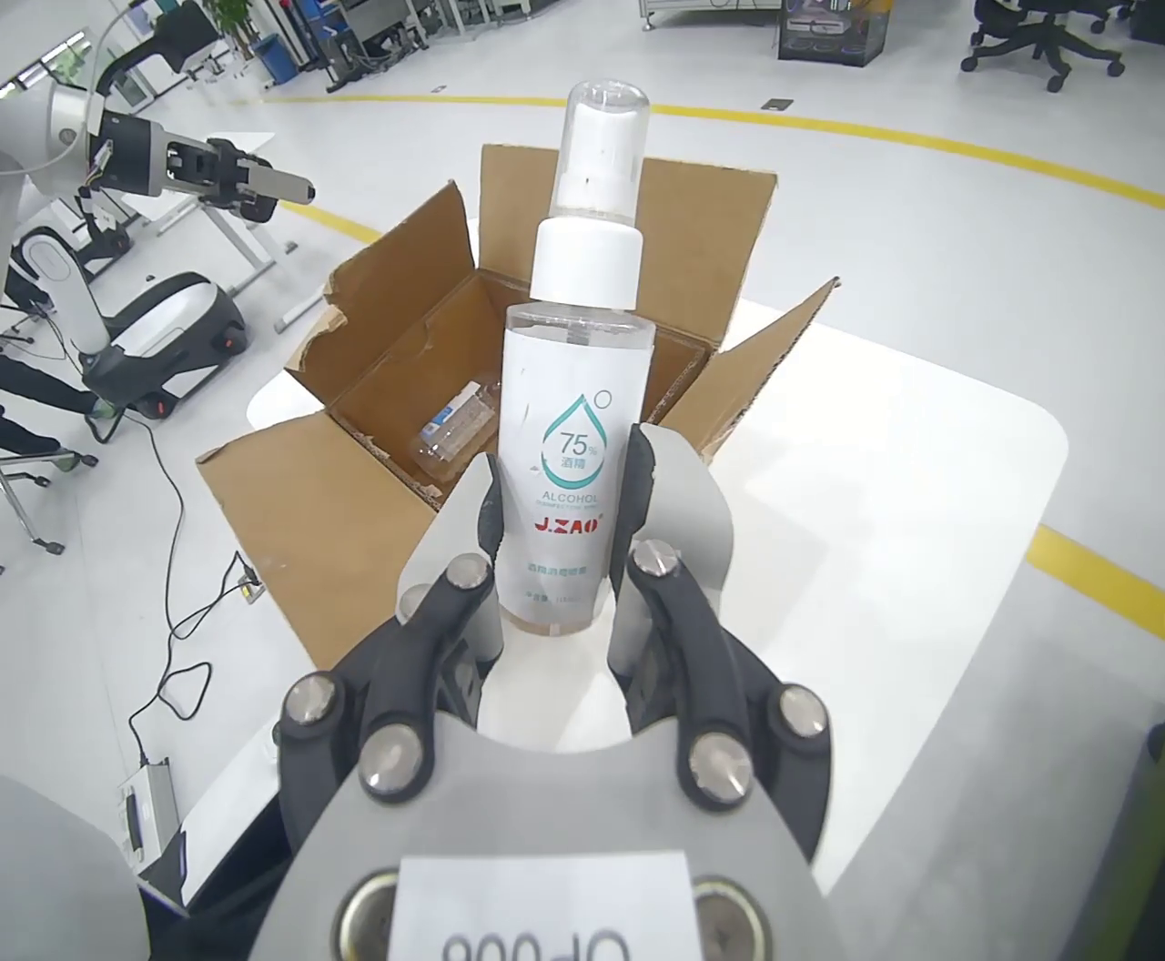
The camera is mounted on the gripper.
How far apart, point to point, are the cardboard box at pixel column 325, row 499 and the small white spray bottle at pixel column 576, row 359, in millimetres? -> ~306 mm
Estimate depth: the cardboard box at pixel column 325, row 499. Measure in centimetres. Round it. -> ~34 cm
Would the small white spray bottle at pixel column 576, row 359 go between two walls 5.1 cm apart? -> yes
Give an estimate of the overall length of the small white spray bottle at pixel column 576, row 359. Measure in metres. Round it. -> ~0.15 m
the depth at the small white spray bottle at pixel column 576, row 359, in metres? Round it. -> ~0.11 m
